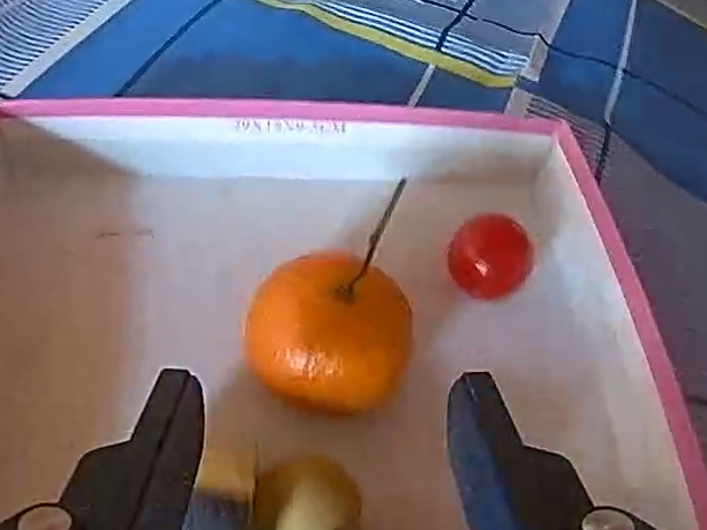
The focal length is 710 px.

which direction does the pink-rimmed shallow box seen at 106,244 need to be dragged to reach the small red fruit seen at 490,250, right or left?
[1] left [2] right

2

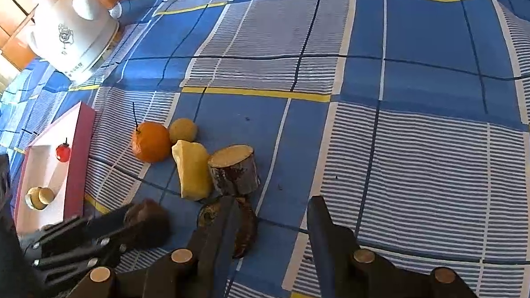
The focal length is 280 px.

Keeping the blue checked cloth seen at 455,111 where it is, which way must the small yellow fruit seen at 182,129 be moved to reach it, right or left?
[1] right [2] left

1

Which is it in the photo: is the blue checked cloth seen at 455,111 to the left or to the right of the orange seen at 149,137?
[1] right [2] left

1

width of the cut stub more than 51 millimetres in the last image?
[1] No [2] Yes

1

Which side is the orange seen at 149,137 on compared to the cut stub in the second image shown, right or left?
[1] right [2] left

2

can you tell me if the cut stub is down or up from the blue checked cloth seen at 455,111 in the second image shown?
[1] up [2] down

2

